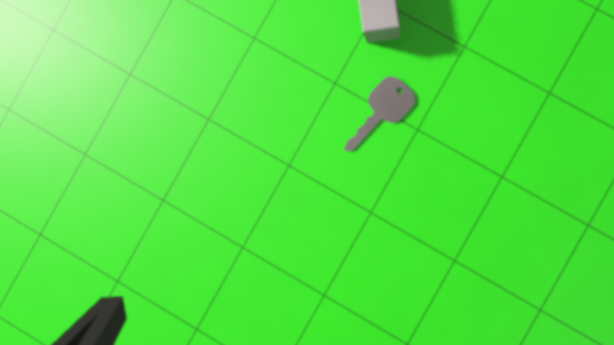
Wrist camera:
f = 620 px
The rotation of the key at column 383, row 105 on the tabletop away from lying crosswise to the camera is 47°.
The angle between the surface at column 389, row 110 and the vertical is 90°.
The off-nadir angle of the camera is 9°.
